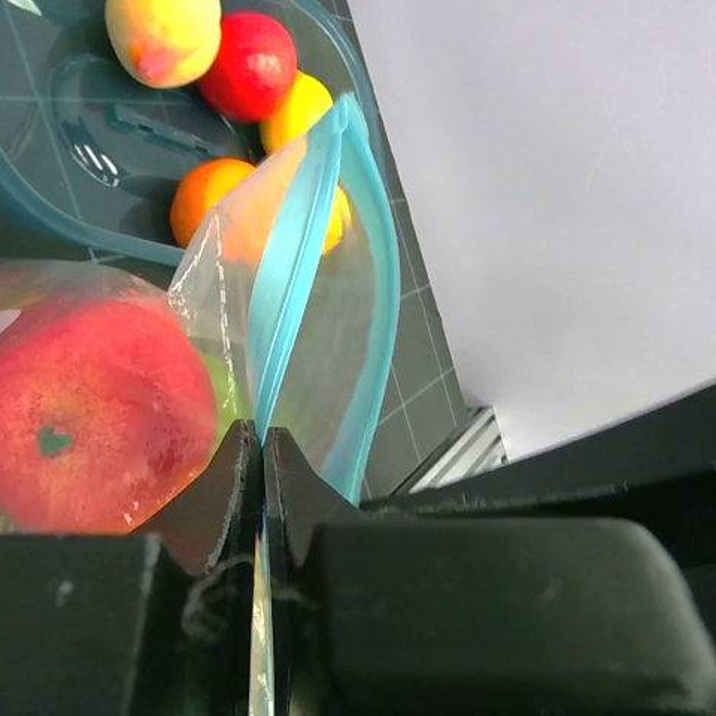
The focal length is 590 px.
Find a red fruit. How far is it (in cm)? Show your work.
Pixel: (249, 78)
Edges: (218, 55), (292, 84)
Size in pixels = √((292 − 218)² + (84 − 55)²) = 79 px
Real size ≈ 6.2 cm
Depth = focal length × real size ÷ size in pixels = 590 × 6.2 ÷ 79 = 46.3 cm
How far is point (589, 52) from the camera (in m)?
0.601
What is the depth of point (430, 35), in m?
0.694
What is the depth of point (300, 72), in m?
0.502
